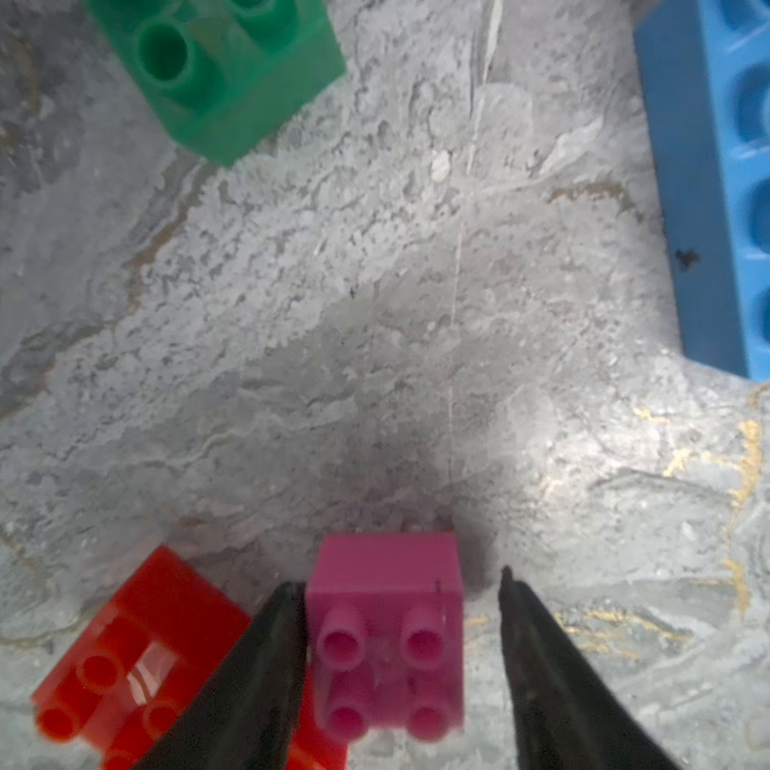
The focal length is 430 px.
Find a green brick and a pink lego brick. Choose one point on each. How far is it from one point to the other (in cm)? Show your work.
Green brick: at (228, 62), depth ≈ 6.8 cm
Pink lego brick: at (382, 597), depth ≈ 8.3 cm
Gap across the image ≈ 9.0 cm
Depth gap = 8.3 − 6.8 = 1.5 cm
Straight-line distance = √(gap across the image² + depth gap²) = √(9.0² + 1.5²) = 9.1 cm
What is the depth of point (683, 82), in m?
0.074
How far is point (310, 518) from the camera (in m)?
0.103
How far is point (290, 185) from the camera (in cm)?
8.9
